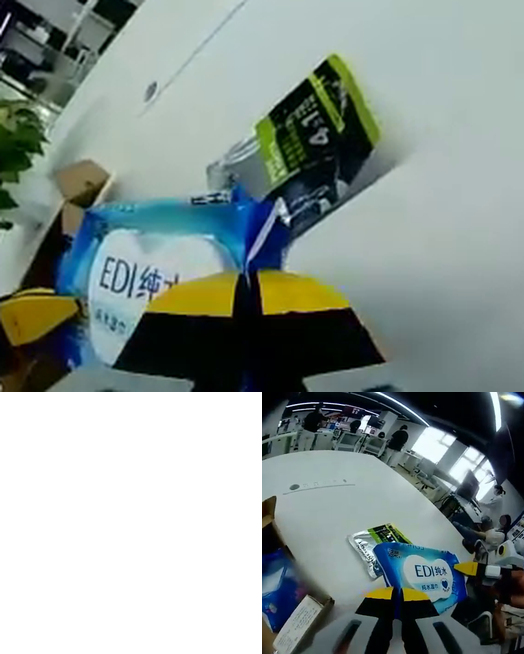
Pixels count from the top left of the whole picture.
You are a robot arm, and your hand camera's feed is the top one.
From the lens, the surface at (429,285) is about 7.3 in away.
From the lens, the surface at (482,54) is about 7.8 in away.
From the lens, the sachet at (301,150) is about 11.0 in away.
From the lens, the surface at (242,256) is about 5.3 in away.
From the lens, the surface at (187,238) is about 6.2 in away.
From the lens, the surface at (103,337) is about 7.0 in away.
